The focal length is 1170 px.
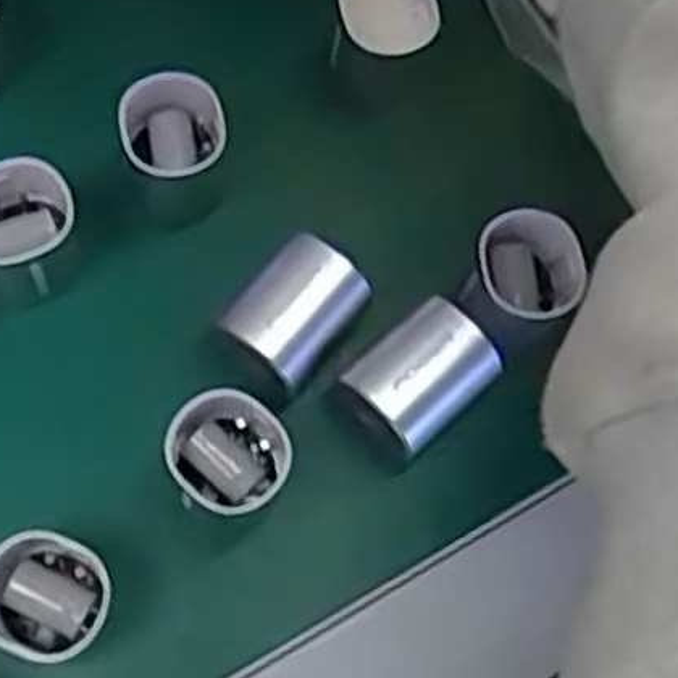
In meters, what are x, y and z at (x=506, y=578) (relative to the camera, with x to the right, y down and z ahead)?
(0.045, 0.065, 0.321)

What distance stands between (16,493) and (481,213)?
0.16 metres

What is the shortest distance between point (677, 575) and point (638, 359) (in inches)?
1.52

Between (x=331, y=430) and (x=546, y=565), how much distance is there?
69 millimetres

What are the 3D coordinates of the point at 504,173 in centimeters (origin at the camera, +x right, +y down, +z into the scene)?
(5.0, -5.0, 35.7)

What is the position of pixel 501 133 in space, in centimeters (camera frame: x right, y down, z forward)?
(5.0, -6.3, 36.0)

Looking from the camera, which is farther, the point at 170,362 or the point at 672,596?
the point at 170,362

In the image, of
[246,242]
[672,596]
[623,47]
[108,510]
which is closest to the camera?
[672,596]

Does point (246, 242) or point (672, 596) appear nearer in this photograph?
point (672, 596)

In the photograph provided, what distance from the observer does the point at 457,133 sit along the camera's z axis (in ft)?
1.18

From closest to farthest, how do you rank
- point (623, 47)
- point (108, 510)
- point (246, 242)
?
1. point (623, 47)
2. point (108, 510)
3. point (246, 242)

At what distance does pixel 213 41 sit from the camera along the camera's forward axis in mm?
362

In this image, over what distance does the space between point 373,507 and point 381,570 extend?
0.056ft

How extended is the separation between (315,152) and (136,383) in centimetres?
8.9

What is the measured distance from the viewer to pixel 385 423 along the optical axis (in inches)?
12.17

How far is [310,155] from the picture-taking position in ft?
1.17

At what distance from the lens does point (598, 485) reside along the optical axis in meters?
0.23

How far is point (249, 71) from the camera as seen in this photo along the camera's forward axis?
1.180ft

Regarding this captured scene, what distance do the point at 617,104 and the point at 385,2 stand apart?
0.10 metres

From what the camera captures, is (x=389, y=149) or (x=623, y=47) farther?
(x=389, y=149)

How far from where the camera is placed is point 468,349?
1.036ft

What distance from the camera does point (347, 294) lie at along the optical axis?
31.8 centimetres

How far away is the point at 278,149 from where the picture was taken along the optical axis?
1.170ft
